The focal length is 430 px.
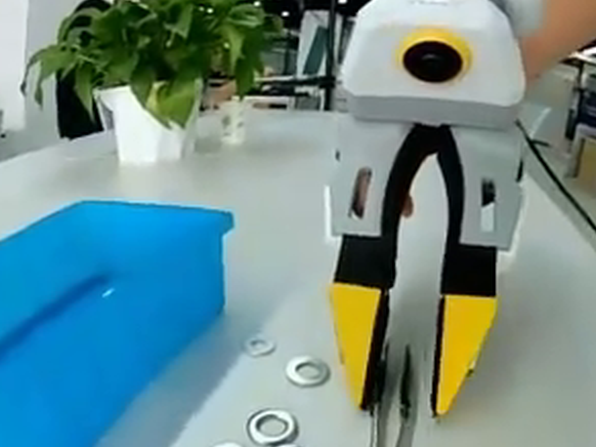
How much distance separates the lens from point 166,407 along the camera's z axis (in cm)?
15.8

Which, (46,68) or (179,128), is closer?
(46,68)

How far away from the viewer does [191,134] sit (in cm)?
69.8

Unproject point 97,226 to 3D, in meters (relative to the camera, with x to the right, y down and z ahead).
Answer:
(-0.128, -0.004, 0.257)

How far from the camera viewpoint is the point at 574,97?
512.9 centimetres

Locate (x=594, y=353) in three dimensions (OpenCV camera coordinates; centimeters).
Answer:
(16.4, 6.5, 19.0)

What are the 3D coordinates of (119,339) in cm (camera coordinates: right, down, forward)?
(-6.9, 4.0, 15.1)

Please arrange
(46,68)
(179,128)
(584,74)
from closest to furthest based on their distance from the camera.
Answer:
1. (46,68)
2. (179,128)
3. (584,74)

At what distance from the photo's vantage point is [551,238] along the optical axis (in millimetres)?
376

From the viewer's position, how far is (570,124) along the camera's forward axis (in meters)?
5.256

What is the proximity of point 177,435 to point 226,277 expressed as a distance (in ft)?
0.445

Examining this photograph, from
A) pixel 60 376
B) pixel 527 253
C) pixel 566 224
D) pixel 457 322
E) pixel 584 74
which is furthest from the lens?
pixel 584 74

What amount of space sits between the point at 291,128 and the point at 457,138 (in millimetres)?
955

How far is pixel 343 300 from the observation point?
168mm

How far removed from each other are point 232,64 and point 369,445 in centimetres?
58.2

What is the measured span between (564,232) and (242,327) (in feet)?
1.190

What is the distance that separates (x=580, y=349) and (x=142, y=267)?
225 mm

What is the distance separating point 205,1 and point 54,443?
0.650 metres

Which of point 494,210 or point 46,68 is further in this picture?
point 46,68

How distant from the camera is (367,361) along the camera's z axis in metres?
0.157

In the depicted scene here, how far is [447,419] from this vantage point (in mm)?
150

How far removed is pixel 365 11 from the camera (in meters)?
0.152
